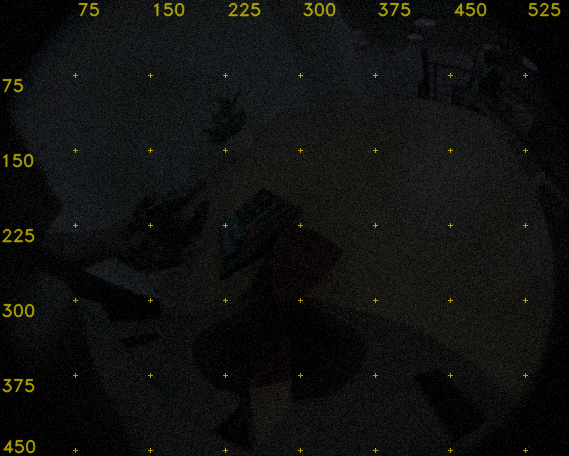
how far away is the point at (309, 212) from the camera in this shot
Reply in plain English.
The camera is 19.5 centimetres from the point at (309, 212).
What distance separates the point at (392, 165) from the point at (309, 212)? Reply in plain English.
Looks like 16.8 centimetres.
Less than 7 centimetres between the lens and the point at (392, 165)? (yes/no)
no
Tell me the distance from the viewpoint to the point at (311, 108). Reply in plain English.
About 51.5 centimetres from the camera.
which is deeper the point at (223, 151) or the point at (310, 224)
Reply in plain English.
That's the point at (223, 151).
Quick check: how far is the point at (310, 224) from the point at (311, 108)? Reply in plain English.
66.6 centimetres
